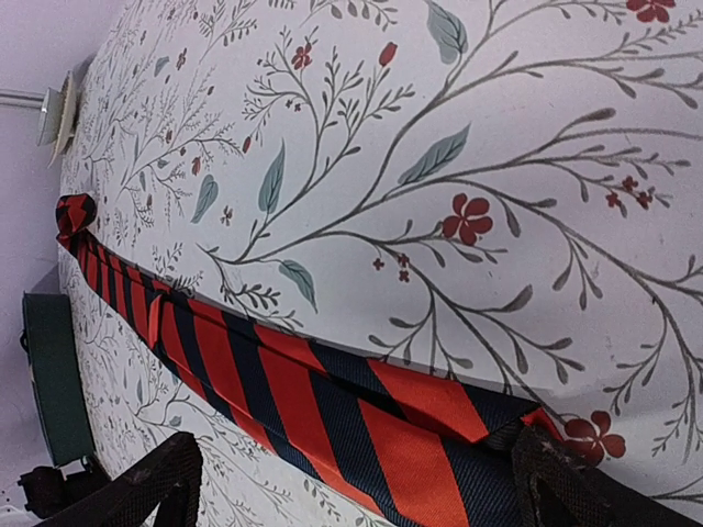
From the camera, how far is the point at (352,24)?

0.133 m

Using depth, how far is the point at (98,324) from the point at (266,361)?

0.350 m

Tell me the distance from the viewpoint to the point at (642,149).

0.075 m

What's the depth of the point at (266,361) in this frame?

0.152 m

